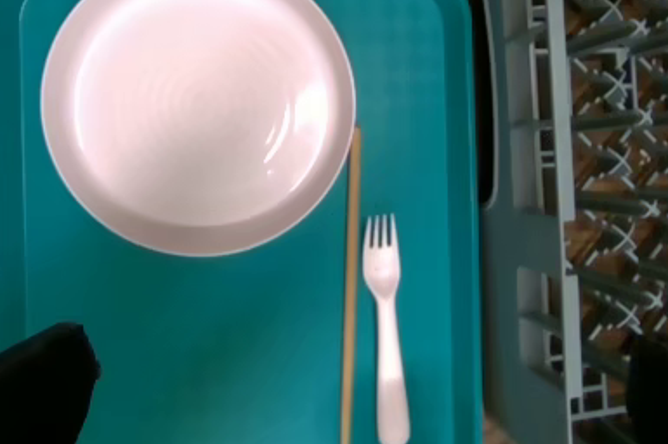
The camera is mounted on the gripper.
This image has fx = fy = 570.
Operator: Tell me how far the end effector's fingertips are from the plate near (x=200, y=101). [mm] Just the number.
Robot: 292
Operator: Would moving the gripper 100 millimeters in its pointing direction leave it still before the chopstick near (x=354, y=146)? Write 1 for yes and 0 for no.
Robot: 1
Operator: How far should the hand move laterally to line up with the chopstick near (x=354, y=146), in mm?
Robot: 5 left
